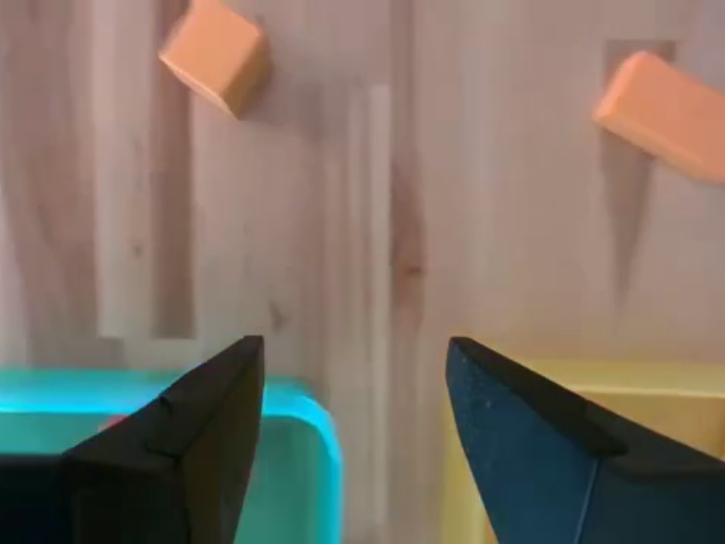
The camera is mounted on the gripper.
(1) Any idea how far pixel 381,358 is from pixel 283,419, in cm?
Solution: Best guess: 5 cm.
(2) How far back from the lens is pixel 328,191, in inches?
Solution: Estimated at 9 in.
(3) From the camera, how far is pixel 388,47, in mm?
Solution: Estimated at 218 mm.
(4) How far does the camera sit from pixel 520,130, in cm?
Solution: Looks like 23 cm.
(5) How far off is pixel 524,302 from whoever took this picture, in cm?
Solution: Close to 23 cm.
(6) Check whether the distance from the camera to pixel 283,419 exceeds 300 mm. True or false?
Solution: false
